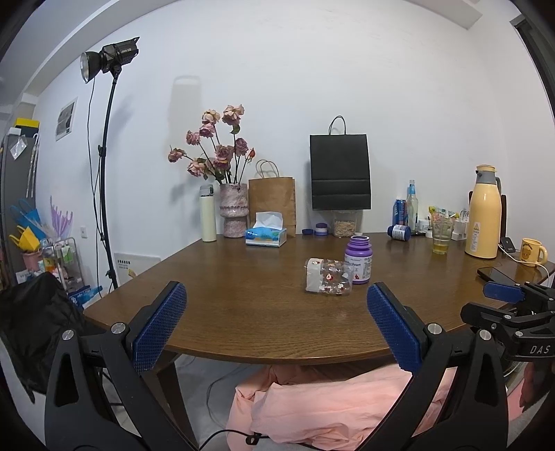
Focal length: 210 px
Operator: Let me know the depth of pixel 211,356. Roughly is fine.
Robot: Around 229 mm
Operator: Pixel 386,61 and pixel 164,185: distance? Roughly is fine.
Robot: Around 1423 mm
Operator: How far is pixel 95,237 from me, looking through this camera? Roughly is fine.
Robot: Around 1112 mm
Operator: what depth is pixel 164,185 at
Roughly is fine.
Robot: Around 1024 mm
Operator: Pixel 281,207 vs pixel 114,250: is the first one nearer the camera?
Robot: Yes
